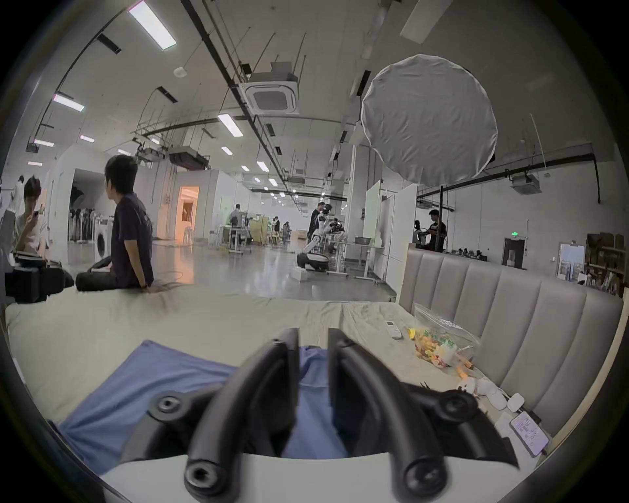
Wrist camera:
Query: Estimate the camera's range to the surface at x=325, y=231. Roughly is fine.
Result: 4.14 m
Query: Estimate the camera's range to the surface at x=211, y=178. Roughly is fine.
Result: 6.03 m
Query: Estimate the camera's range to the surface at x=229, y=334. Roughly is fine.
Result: 0.57 m
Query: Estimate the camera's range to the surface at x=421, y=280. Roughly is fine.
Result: 0.83 m
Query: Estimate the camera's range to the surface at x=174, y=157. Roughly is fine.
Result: 4.79 m
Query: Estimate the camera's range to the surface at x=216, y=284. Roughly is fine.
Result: 2.54 m
